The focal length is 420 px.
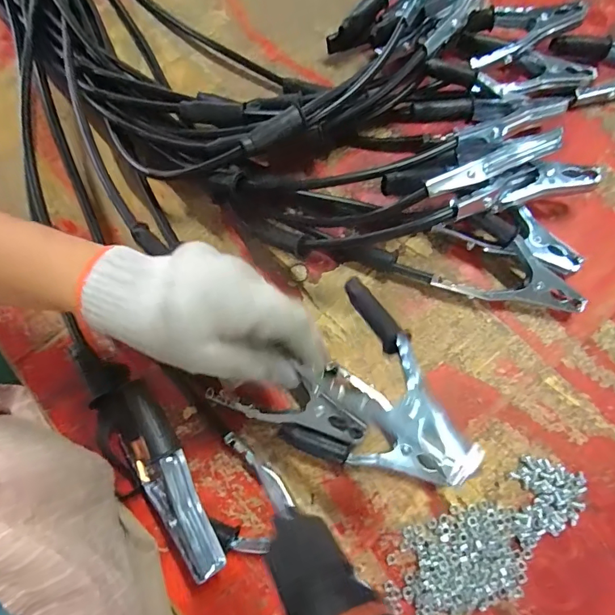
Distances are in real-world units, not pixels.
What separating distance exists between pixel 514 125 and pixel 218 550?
43.5 cm

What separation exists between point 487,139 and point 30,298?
0.382 meters

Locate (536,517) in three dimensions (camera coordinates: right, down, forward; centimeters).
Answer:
(18.6, 17.1, 32.1)

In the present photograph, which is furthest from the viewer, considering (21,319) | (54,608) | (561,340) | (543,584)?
(21,319)

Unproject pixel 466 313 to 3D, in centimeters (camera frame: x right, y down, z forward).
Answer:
(15.0, 0.6, 38.4)

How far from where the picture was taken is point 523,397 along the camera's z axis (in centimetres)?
35.5

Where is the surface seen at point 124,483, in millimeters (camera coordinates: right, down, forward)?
(-155, 152, 366)

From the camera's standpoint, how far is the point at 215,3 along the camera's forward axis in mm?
524

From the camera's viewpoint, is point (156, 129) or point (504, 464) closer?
point (504, 464)

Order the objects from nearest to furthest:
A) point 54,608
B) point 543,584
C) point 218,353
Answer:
1. point 54,608
2. point 218,353
3. point 543,584

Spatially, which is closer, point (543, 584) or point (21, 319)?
point (543, 584)

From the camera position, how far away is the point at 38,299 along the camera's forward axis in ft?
0.906

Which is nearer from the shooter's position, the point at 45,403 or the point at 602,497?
the point at 602,497

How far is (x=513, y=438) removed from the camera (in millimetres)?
345

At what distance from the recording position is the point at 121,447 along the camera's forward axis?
14.04 inches

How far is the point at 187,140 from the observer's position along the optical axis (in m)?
0.417

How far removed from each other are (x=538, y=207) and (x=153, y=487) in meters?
0.441

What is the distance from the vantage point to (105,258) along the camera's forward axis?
0.859 feet

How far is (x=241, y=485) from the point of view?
1.154ft

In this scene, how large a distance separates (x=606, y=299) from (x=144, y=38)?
0.578 m

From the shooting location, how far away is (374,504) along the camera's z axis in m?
0.338

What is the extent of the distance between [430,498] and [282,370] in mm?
182

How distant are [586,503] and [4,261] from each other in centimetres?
45.2
